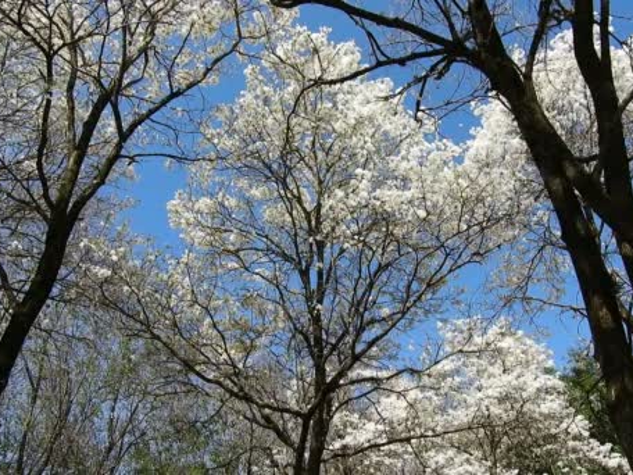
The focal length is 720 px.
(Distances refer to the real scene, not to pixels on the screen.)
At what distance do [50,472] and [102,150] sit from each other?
30.9 ft

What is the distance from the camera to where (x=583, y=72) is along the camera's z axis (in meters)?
3.37

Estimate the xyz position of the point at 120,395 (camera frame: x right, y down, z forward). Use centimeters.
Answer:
(-426, 342, 1564)

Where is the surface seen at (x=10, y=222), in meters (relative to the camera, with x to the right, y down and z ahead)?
(-2.99, -0.14, 7.08)

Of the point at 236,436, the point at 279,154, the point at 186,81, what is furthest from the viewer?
the point at 236,436

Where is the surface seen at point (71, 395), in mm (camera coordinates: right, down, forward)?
(-5154, 3316, 15210)

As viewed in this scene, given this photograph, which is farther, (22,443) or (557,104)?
(22,443)

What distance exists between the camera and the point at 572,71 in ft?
29.8

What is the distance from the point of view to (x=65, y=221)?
5917 millimetres

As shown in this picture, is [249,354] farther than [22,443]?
No

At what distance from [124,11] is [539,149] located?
3.41 m

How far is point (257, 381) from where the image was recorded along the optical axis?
793cm

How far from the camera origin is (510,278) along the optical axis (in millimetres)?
8752

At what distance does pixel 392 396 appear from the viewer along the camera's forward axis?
15.5 m

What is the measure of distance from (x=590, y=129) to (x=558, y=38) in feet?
10.0

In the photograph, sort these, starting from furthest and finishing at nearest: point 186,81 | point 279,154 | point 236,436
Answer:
point 236,436 → point 279,154 → point 186,81

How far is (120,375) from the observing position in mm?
15084

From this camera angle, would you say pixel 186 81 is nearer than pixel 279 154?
Yes

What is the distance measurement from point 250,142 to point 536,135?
7253mm

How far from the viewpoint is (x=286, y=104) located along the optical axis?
10.2 metres

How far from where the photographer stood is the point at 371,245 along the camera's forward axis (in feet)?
27.2

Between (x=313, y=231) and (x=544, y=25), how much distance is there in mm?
5637

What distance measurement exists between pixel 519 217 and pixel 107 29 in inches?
192
